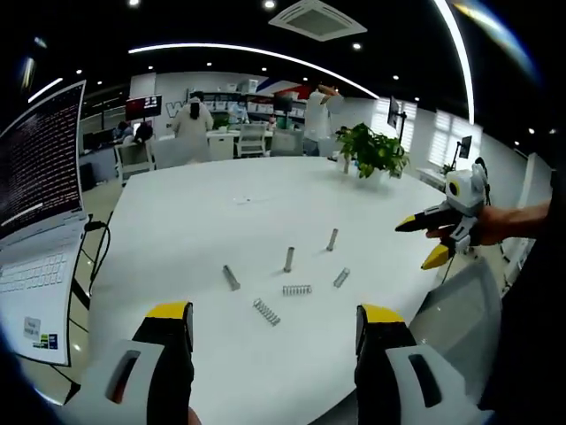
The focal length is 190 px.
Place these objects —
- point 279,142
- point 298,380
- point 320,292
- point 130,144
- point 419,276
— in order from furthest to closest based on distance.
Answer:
point 279,142
point 130,144
point 419,276
point 320,292
point 298,380

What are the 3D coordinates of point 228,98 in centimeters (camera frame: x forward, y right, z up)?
(468.1, -152.5, 372.3)

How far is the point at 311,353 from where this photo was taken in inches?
8.73

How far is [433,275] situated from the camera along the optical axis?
0.367 meters

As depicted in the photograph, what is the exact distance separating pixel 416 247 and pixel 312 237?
36.2 centimetres

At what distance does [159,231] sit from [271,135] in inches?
126.96

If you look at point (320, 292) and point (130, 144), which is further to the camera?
point (130, 144)

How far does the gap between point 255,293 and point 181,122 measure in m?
2.516

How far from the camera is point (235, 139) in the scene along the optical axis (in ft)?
9.654

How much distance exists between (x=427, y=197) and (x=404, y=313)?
117.8 centimetres

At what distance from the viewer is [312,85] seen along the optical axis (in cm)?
558.6

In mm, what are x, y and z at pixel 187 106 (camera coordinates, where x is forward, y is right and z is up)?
(1903, -1185, 1492)

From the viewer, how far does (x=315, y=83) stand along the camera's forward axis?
5502mm

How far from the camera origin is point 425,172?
2.575 metres

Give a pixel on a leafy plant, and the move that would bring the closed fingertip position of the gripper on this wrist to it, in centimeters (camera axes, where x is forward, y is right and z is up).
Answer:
(373, 150), offset (65.7, 45.5, 40.0)

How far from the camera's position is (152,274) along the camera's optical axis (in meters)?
0.308

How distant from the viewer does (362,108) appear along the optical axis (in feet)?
17.386

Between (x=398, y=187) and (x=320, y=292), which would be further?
(x=398, y=187)
